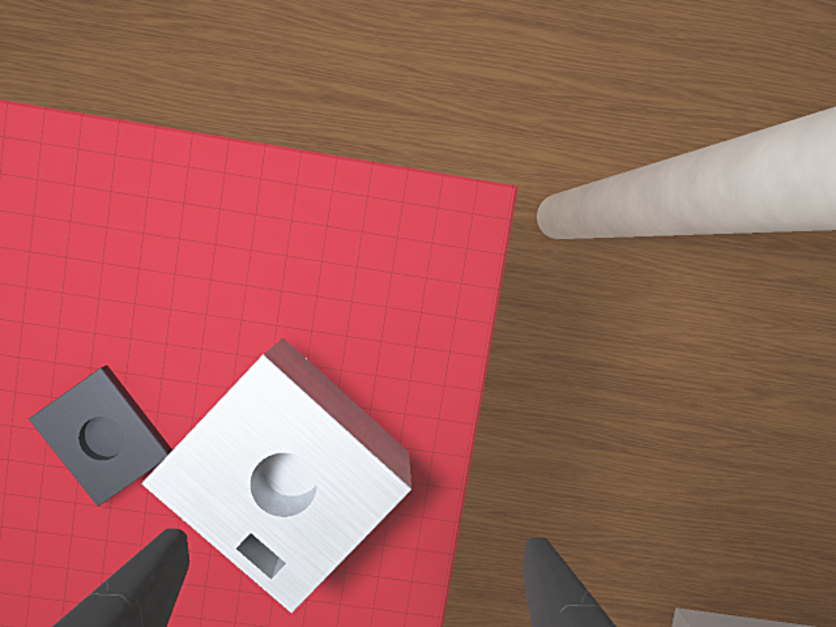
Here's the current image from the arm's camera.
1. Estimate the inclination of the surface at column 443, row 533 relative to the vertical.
Approximately 90°.
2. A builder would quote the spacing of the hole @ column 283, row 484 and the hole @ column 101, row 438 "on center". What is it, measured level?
Approximately 4 inches.
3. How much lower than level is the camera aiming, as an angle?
Approximately 84°.
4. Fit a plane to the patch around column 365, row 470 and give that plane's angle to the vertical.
Approximately 90°.
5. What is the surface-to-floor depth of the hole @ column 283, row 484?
Approximately 1 inch.
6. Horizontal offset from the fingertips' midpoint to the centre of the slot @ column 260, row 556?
Approximately 4 inches.
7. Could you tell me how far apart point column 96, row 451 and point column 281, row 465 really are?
Approximately 5 inches.
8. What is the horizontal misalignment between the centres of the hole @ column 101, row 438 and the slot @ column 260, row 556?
Approximately 4 inches.
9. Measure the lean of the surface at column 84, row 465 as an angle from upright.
Approximately 90°.
